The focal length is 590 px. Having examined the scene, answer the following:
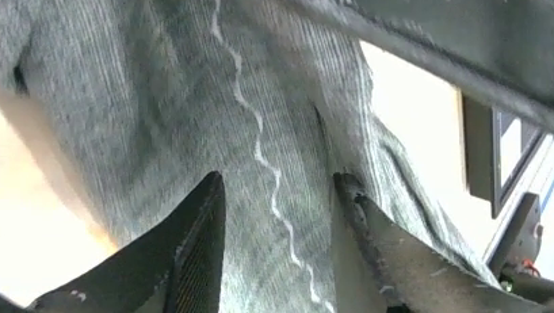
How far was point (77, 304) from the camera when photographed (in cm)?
7.1

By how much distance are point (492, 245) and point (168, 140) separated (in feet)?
1.148

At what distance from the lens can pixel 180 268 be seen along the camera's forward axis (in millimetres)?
89

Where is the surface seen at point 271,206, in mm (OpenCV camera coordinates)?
(-2, 16, 198)

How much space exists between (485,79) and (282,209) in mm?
105

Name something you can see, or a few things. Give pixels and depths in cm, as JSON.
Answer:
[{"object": "napkin", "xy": [144, 31], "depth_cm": 15.3}]

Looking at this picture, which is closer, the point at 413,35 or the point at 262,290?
the point at 413,35

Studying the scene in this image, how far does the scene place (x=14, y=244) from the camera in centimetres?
14.2

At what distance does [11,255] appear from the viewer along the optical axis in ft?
0.466

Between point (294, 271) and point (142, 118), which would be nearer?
point (142, 118)

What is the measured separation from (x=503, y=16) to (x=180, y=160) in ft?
0.330

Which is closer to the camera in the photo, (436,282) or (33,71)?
(436,282)

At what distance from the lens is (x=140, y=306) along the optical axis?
2.72 inches

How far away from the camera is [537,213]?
498 mm

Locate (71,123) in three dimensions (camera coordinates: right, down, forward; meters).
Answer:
(-0.049, -0.008, 0.138)

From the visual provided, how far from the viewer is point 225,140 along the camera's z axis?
0.182 meters

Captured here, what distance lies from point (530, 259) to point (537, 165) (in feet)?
0.257

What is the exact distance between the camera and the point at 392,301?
76 mm
